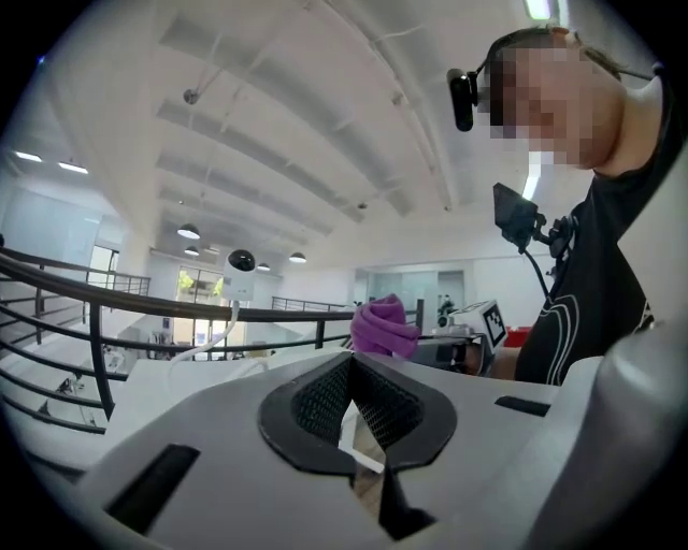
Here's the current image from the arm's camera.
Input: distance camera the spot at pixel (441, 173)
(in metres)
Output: About 2.550 metres
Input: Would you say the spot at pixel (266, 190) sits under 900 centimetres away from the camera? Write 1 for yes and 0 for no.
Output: 1
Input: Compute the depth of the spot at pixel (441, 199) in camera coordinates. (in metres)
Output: About 3.262 metres
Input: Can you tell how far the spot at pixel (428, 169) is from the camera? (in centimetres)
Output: About 257.0 centimetres
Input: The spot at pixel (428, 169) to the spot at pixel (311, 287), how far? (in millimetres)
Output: About 5941 millimetres
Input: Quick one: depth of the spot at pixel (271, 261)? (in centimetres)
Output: About 766.4 centimetres
